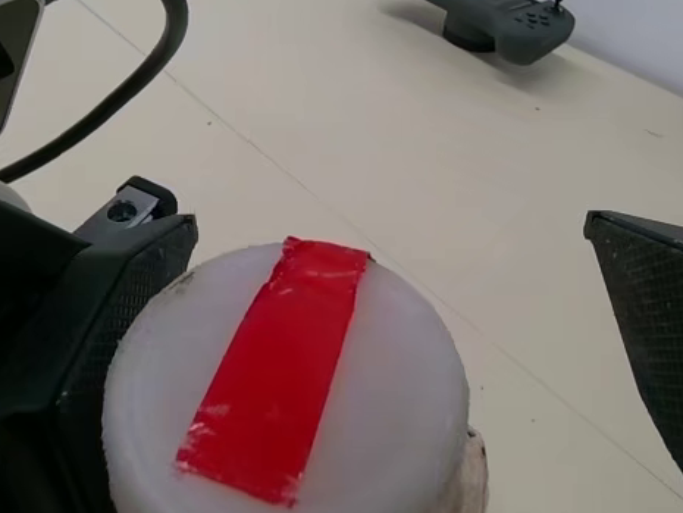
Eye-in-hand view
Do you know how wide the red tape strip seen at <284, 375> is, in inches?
0.5 inches
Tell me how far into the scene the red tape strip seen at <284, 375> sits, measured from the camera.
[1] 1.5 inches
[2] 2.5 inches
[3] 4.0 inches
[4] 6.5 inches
2
